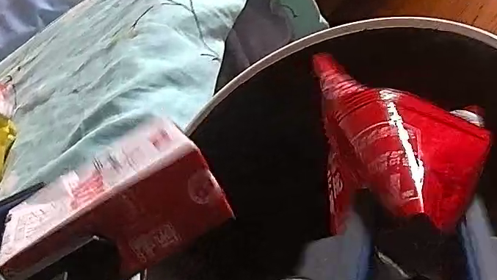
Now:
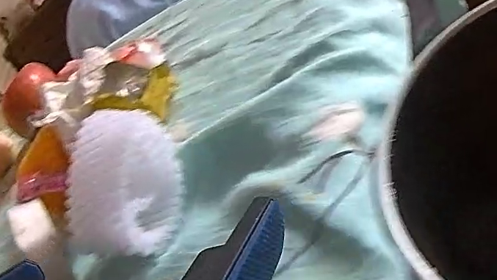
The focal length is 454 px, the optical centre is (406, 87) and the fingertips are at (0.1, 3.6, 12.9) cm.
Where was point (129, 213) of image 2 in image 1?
out of view
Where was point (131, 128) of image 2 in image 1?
out of view
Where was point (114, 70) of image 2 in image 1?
out of view
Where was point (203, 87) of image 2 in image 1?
[33, 137]
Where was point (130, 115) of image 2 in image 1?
out of view
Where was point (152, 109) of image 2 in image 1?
out of view
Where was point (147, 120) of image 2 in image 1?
out of view
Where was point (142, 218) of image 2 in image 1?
out of view
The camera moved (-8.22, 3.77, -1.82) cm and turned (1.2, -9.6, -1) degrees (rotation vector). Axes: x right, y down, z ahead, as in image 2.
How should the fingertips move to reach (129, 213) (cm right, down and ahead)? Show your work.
Same point in image 1: out of view, so can't triangulate
Depth ≈ 18.7 cm
Right of the camera ≈ -13.7 cm
Down from the camera ≈ 6.2 cm
Offset = (right, down, depth) − fingertips = (-13.7, 6.2, 18.7) − (0.1, 3.6, 12.9) = (-13.8, 2.6, 5.8) cm
Is that point where the fingertips would close? no
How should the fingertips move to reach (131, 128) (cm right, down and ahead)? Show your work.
Same point in image 1: out of view, so can't triangulate
Depth ≈ 20.1 cm
Right of the camera ≈ -14.1 cm
Down from the camera ≈ 2.1 cm
Offset = (right, down, depth) − fingertips = (-14.1, 2.1, 20.1) − (0.1, 3.6, 12.9) = (-14.2, -1.5, 7.2) cm
Is that point where the fingertips would close? no
